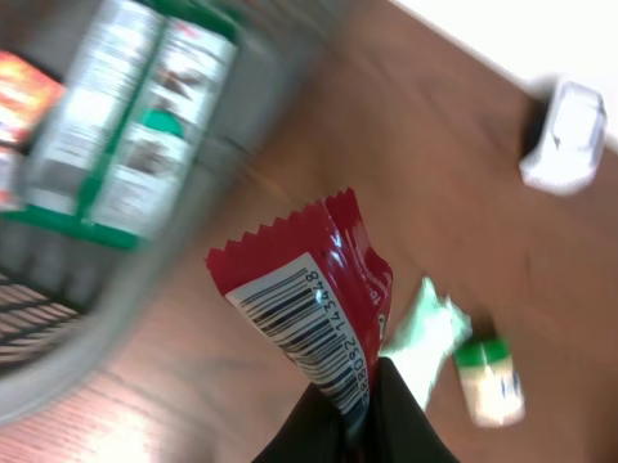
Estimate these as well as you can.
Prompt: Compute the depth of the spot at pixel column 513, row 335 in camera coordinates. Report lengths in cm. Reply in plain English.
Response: From the viewpoint of this photo, the spot at pixel column 513, row 335 is 54.0 cm away.

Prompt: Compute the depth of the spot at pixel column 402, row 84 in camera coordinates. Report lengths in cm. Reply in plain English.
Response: From the viewpoint of this photo, the spot at pixel column 402, row 84 is 58.3 cm away.

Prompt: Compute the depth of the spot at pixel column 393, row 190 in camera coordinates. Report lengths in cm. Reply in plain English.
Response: From the viewpoint of this photo, the spot at pixel column 393, row 190 is 54.7 cm away.

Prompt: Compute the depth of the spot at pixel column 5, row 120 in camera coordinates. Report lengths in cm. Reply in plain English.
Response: From the viewpoint of this photo, the spot at pixel column 5, row 120 is 43.5 cm away.

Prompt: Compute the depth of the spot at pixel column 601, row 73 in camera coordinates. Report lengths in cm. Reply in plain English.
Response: From the viewpoint of this photo, the spot at pixel column 601, row 73 is 54.5 cm away.

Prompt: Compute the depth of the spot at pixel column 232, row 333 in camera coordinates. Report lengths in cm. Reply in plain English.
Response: From the viewpoint of this photo, the spot at pixel column 232, row 333 is 47.3 cm away.

